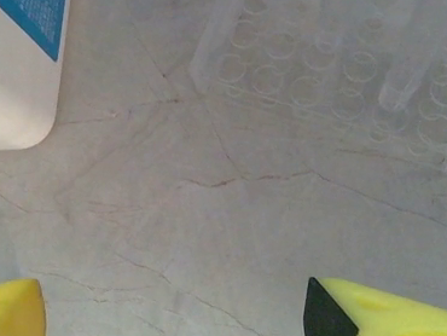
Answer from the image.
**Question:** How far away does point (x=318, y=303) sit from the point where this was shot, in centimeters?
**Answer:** 9.2 cm

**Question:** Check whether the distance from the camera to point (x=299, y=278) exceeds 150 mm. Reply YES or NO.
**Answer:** YES

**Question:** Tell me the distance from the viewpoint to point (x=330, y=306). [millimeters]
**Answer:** 84 mm

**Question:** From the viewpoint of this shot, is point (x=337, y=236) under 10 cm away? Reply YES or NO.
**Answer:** NO

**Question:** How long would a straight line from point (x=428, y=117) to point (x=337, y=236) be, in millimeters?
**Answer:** 74 mm

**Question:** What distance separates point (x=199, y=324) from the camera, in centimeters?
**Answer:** 24.1 cm

